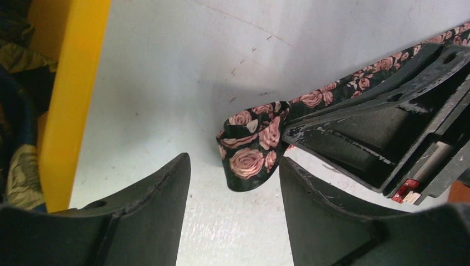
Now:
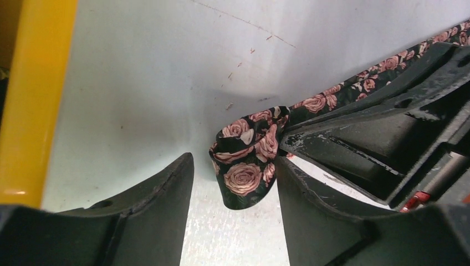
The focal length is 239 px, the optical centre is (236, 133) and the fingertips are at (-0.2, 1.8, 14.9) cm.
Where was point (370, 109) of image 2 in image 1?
[365, 103]
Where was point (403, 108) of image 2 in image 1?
[394, 101]
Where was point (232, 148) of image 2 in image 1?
[238, 135]
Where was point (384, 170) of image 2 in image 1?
[378, 160]
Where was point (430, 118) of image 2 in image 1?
[419, 110]
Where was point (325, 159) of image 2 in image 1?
[324, 150]
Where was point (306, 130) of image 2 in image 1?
[307, 123]
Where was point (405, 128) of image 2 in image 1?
[397, 121]
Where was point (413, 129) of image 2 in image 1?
[405, 122]
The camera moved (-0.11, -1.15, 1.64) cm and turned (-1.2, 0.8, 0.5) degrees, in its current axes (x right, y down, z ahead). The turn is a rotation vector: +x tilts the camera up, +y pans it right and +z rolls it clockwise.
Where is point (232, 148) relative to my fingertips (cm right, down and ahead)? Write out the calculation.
Same point in image 1: (238, 135)
Lens distortion: small
Without the rotation = (238, 135) rotated by (1.2, -0.8, -0.5) degrees = (235, 130)
Parallax in y = 130 - 148 = -18 px
Pixels from centre = 130 - 133 = -3 px
Depth = (focal length · move down - pixels from centre · move ahead) / parallax = (239 · (-1.15) - (-3) · 1.64) / (-18) = (-274.85 - (-4.92)) / (-18) = -269.93 / (-18) = 15.0 cm
Right of the camera = (x - centre x) · depth / focal length = (232 - 236) · 15.0 / 239 = -0.3 cm
Down from the camera = (y - centre y) · depth / focal length = (148 - 133) · 15.0 / 239 = 0.9 cm
Offset = (right, down, depth) - fingertips = (-0.3, 0.9, 15.0) - (-0.2, 1.8, 14.9) = (-0.1, -0.9, 0.1) cm
Is that point where the fingertips would close? maybe
